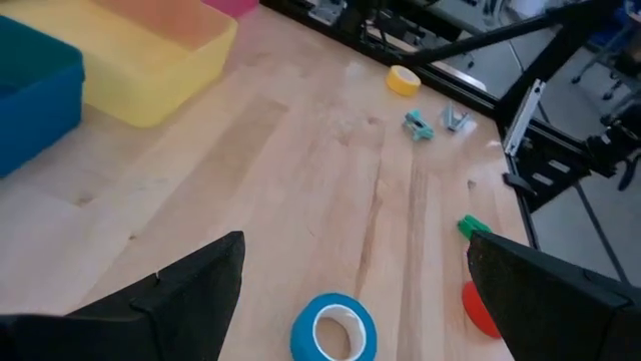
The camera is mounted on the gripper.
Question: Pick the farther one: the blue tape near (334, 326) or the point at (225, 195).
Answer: the point at (225, 195)

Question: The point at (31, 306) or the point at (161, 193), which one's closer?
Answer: the point at (31, 306)

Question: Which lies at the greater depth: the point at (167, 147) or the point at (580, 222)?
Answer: the point at (580, 222)

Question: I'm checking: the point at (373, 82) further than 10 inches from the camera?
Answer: yes

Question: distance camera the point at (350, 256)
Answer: ~12.4 inches

